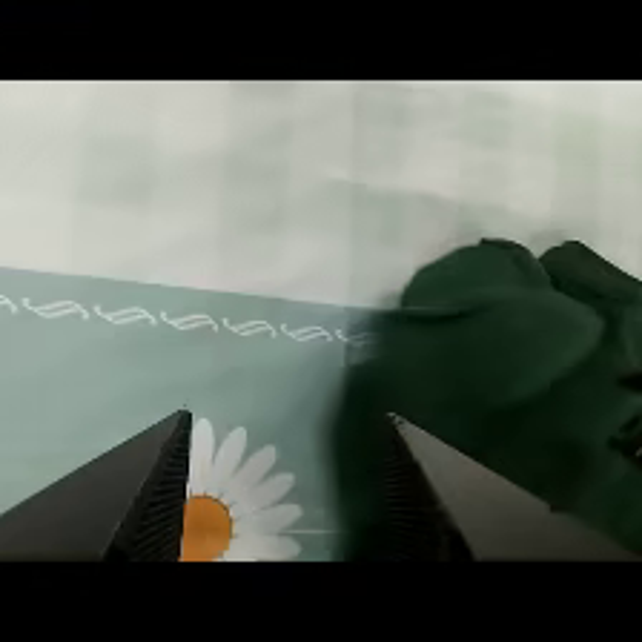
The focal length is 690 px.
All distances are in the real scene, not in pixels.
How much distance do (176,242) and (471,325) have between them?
7.09 inches

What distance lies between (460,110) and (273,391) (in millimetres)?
225

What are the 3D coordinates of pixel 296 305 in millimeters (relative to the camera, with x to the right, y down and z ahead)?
(-1, -16, 398)

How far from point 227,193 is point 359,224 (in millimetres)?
83

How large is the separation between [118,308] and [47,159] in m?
0.085

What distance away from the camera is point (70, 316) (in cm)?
35.2

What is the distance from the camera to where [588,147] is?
49.1 centimetres

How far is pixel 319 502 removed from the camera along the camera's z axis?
1.289 ft

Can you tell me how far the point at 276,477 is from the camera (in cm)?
38.5

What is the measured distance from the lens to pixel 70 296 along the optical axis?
0.353 m

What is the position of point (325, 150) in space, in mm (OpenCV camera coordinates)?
(16, -109, 414)

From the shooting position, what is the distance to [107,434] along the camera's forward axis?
35.4 centimetres

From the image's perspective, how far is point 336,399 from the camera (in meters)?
0.402

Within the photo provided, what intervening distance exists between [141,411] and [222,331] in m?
0.061

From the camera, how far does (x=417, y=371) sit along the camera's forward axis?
1.358 ft

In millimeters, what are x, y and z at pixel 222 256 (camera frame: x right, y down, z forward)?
(-43, -42, 384)

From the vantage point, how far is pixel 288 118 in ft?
1.334

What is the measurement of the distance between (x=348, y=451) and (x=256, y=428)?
0.191 feet
